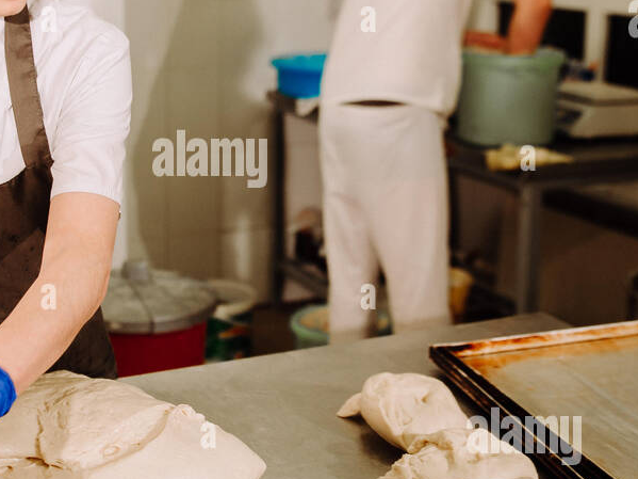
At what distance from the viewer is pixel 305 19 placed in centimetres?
425

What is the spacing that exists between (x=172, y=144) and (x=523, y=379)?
2758 mm

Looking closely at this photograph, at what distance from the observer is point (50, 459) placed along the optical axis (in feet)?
4.33

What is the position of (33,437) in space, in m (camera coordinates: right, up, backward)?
(-0.38, -0.27, -1.37)

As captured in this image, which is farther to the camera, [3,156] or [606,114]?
[606,114]

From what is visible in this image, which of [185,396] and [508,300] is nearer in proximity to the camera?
[185,396]

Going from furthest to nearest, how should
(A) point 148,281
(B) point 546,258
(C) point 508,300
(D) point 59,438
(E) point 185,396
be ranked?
1. (B) point 546,258
2. (C) point 508,300
3. (A) point 148,281
4. (E) point 185,396
5. (D) point 59,438

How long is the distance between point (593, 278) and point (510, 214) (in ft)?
1.64

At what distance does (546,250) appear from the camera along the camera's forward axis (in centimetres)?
438

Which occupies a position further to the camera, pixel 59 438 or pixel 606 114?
pixel 606 114

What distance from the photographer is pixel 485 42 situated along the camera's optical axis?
11.9 feet

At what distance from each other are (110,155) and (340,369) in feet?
1.92

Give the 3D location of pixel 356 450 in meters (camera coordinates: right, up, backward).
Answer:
(0.05, -0.31, -1.53)

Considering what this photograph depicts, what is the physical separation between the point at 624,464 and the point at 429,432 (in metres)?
0.26

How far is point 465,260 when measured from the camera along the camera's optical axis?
4.26m

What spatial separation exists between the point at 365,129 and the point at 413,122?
0.47 feet

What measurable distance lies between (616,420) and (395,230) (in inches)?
66.0

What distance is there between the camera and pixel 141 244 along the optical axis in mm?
4072

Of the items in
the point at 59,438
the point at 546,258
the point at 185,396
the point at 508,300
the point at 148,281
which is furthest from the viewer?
the point at 546,258

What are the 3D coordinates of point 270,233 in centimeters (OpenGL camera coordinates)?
(-21, 3, -441)

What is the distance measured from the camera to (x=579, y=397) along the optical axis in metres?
1.63

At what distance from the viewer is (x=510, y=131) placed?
333 cm

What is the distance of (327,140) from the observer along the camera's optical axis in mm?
3267
